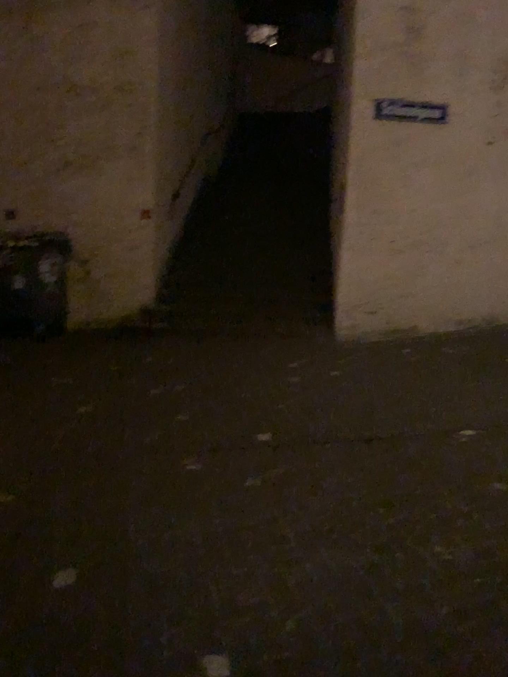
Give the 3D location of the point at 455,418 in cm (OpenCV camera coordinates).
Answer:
(159, 68, 441)

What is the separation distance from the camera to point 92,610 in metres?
2.16

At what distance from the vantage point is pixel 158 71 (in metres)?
2.29

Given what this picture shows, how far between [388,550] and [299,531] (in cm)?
44

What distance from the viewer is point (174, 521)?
289 cm

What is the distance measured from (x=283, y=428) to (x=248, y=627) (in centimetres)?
231

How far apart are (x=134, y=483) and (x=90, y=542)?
0.70 m

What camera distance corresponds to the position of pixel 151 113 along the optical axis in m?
2.24

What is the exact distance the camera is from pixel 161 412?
4.66m

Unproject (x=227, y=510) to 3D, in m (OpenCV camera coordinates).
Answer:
(-0.14, 0.96, 3.02)

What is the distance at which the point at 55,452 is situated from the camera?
12.7 feet

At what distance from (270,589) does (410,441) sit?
2.00 metres

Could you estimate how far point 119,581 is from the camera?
235cm

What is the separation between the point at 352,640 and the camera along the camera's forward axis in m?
2.00

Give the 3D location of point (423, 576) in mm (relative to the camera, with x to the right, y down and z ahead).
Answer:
(728, 1049, 2404)

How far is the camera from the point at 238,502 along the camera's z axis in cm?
311

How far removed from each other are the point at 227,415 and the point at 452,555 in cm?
236

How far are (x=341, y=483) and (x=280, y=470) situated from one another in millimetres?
412
